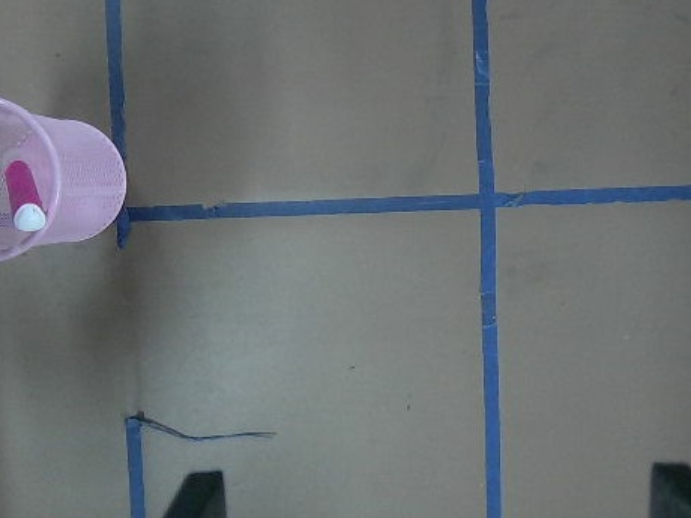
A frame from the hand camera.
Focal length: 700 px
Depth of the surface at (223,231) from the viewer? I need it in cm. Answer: roughly 47.9 cm
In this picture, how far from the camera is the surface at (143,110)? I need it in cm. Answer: roughly 47.5 cm
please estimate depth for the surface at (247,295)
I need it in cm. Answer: roughly 48.2 cm
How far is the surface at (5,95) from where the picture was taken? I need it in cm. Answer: roughly 48.1 cm
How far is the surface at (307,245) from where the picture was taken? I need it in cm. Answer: roughly 47.5 cm
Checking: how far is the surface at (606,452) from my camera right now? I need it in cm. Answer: roughly 47.3 cm
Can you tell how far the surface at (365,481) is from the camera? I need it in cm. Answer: roughly 48.9 cm
